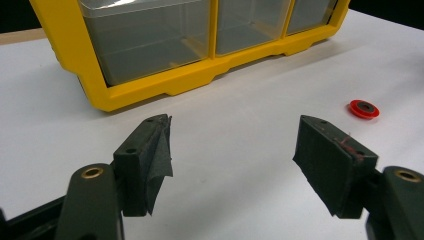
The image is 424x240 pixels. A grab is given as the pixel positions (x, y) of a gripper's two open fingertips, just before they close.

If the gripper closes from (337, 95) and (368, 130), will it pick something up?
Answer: No

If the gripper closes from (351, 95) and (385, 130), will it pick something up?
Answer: Yes

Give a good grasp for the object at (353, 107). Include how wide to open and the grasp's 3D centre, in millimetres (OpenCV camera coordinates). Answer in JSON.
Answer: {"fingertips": [[338, 101], [387, 123]], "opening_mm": 51, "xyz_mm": [164, -9, 236]}

